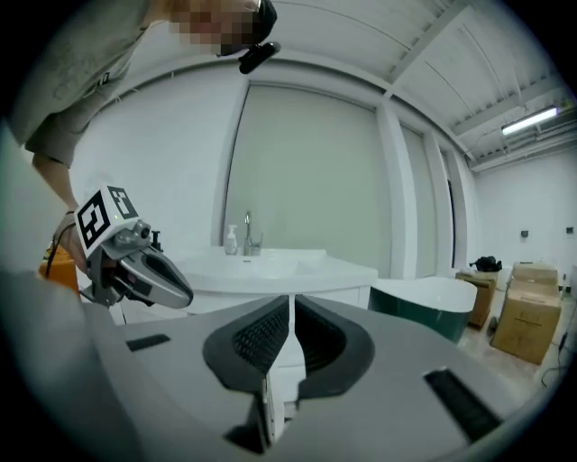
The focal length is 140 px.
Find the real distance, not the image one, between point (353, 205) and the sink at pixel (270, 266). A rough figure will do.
About 888mm.
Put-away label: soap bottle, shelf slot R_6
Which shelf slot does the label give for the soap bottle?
Slot R_6
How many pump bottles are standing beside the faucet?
There is one pump bottle beside the faucet.
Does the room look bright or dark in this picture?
Bright, with dark corners around the lens edge
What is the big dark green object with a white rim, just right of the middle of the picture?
It looks like a freestanding bathtub.
